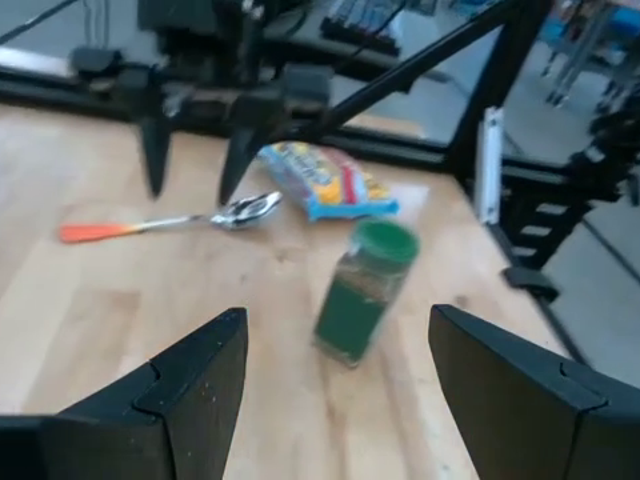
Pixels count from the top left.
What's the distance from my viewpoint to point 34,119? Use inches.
Approximately 19 in.
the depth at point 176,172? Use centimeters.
Looks like 47 cm.
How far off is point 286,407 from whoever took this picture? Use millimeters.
I'd say 287 mm.
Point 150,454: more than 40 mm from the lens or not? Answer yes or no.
Yes
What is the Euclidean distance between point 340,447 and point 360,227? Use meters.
Just about 0.14 m.
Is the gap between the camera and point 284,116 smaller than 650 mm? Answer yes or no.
Yes
